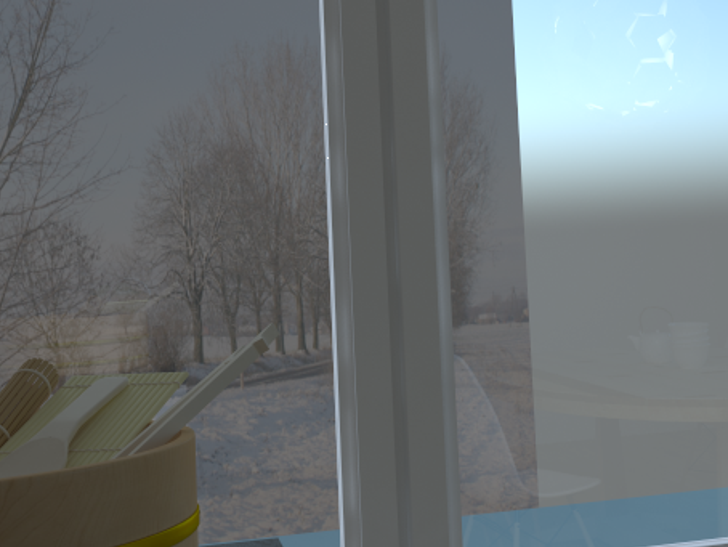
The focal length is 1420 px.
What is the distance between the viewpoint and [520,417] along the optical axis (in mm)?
2631

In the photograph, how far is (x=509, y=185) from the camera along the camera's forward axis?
2624 mm

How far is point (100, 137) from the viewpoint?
2507mm

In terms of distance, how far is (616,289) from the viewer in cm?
266

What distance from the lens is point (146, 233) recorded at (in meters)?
2.52

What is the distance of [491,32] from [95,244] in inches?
31.6

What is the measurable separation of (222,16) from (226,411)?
2.26 feet

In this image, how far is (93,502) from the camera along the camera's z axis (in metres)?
1.02

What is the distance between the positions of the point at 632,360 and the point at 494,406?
0.91ft

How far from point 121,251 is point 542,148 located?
0.78 metres

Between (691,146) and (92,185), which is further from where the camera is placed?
(691,146)

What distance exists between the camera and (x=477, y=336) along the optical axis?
2.62m

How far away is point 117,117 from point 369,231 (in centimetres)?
48

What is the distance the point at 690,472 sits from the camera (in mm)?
2685

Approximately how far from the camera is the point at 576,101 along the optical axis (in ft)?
8.67

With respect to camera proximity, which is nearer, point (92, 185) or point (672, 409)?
point (92, 185)

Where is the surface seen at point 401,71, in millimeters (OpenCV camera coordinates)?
(66, -364, 2555)

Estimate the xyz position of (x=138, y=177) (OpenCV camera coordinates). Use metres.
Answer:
(-0.39, -0.17, 2.52)

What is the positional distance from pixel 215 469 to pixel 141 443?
4.61 feet

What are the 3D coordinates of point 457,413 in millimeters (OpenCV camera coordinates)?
(171, 250, 2614)
